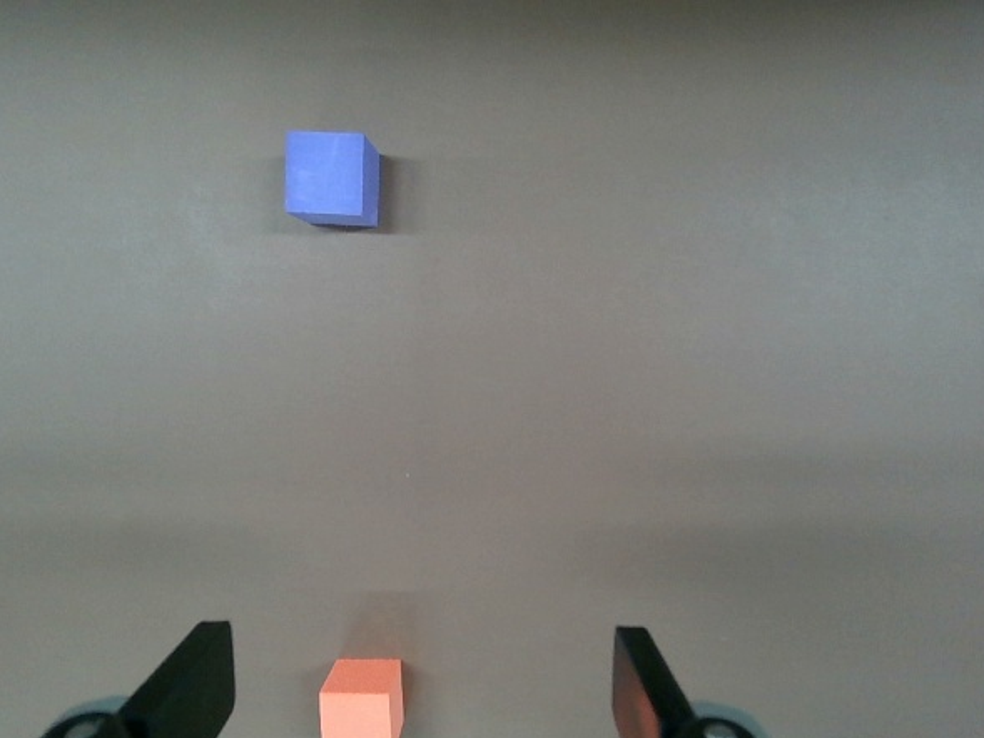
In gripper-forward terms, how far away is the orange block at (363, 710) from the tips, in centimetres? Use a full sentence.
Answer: For the fingertips to be even with the orange block at (363, 710), the arm must advance 35cm.
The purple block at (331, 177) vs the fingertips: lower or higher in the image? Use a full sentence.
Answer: The purple block at (331, 177) is higher in the image.
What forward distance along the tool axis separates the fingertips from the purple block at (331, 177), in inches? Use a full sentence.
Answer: The axial distance from the jaws to the purple block at (331, 177) is 14in.
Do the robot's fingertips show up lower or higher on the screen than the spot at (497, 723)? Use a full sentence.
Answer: The robot's fingertips are higher in the photo.
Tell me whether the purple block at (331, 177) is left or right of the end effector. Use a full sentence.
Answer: Compared with the jaws, the purple block at (331, 177) is off to the left.
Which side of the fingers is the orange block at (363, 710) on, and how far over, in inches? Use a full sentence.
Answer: To line the gripper up with the orange block at (363, 710), it needs to move 3in to the left.
